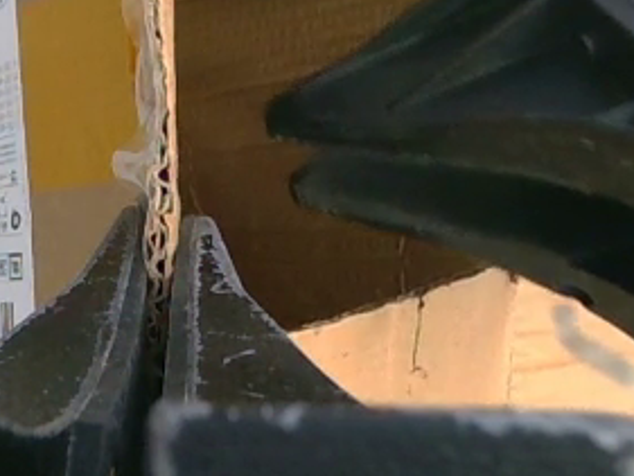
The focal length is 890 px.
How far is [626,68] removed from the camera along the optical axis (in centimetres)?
18.6

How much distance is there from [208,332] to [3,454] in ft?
0.172

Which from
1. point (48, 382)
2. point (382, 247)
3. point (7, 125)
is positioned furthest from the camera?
point (382, 247)

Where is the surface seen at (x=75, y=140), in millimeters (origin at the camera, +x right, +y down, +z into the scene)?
(-55, -22, 195)

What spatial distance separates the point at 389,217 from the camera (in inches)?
9.09

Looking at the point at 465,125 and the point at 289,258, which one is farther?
the point at 289,258

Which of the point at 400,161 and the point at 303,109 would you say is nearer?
the point at 303,109

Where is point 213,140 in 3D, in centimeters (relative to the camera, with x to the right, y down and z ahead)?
(-4.2, -3.9, 35.5)

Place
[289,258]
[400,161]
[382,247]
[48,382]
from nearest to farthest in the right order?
[48,382]
[400,161]
[382,247]
[289,258]

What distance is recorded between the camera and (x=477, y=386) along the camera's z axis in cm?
27.2

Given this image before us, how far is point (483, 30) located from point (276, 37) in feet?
0.445

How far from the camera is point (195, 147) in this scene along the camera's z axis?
358 mm

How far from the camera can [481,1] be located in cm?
21.6

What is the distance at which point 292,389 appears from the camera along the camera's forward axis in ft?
0.268

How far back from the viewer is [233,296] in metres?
0.107

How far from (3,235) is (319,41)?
0.494ft

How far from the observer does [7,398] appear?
74 millimetres

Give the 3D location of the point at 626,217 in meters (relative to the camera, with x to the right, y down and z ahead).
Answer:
(0.071, -0.005, 0.215)

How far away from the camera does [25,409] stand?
0.233 ft

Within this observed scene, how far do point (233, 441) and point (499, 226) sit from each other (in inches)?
7.60

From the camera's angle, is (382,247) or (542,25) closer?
(542,25)

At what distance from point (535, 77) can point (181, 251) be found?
0.353ft

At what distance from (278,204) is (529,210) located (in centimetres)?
13.8
